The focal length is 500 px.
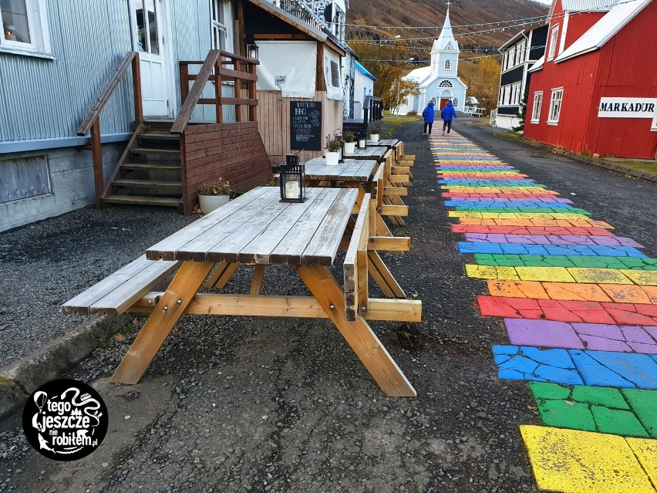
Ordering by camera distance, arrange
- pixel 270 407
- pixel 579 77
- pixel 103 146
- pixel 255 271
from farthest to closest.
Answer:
1. pixel 579 77
2. pixel 103 146
3. pixel 255 271
4. pixel 270 407

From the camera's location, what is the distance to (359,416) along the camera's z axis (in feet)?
8.71

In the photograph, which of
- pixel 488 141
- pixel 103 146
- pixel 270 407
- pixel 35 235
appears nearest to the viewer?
pixel 270 407

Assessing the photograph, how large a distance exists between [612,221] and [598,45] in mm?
10037

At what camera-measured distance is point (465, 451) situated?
2381mm

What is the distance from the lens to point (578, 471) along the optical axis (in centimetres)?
222

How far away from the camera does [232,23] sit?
1119 centimetres

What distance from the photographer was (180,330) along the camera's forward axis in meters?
3.65

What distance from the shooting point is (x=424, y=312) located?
3.99m

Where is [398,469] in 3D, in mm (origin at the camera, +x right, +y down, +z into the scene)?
(315, 1007, 2264)

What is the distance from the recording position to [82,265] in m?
4.68

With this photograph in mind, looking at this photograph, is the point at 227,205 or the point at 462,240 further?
the point at 462,240

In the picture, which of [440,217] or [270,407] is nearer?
[270,407]

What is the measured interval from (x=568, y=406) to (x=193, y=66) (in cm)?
917

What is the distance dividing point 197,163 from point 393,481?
566 cm

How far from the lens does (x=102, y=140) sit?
23.2ft

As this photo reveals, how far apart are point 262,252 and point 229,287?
80.5 inches

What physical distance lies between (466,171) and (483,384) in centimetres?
1043

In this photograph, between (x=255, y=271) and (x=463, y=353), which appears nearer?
(x=463, y=353)

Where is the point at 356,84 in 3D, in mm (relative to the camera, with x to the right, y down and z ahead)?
(1641, -9441, 29219)

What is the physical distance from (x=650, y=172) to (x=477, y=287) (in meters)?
9.91

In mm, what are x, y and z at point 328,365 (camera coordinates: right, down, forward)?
(2, 757, 3193)

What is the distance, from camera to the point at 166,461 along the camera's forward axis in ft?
7.59
